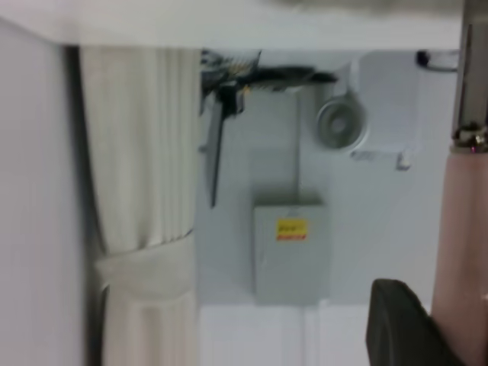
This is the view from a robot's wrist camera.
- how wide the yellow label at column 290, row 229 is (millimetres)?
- About 138mm, judging by the image.
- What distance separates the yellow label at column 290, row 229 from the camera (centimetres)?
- Its depth is about 304.4cm.
